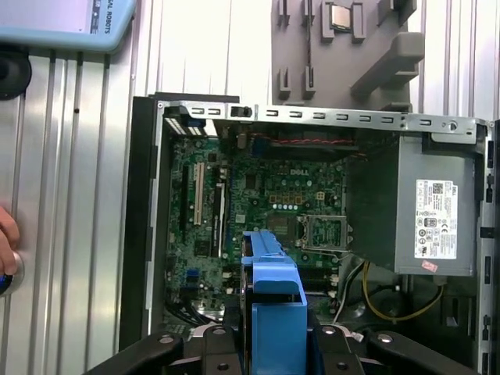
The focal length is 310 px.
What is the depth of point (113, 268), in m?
0.451
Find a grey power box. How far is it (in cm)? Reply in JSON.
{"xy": [433, 211], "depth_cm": 30.5}
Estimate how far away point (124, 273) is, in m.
0.277
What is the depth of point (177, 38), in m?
0.466
